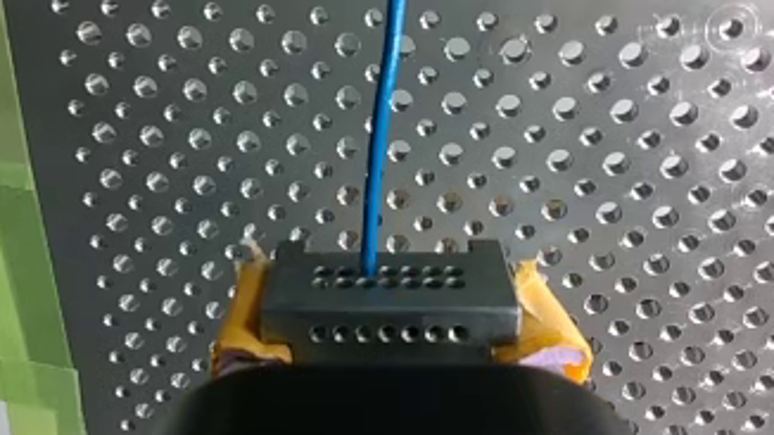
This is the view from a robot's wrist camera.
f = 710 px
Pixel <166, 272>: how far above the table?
0.0 in
